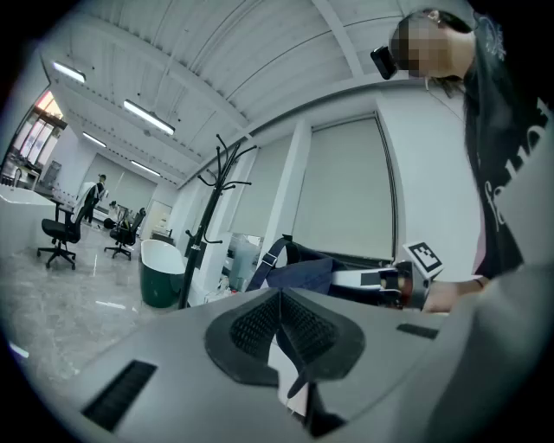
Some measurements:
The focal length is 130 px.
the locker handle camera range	Not in frame.
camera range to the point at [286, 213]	106 centimeters.
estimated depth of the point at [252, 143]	193 centimeters.
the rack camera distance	70 centimeters.
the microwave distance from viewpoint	Microwave not visible.
